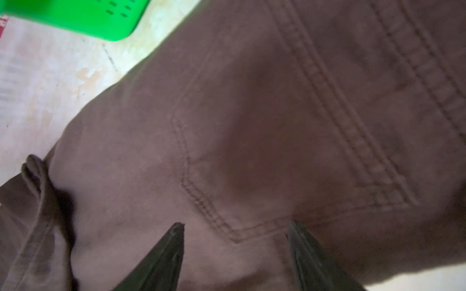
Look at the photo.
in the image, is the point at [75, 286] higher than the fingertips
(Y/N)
N.

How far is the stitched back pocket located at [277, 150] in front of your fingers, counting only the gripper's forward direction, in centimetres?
Around 3.2 cm forward.

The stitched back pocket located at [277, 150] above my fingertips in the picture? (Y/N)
Y.

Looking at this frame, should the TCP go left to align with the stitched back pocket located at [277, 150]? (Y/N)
N.

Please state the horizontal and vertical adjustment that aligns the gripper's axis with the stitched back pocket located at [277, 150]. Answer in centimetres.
It's 2.8 cm right and 3.5 cm up.

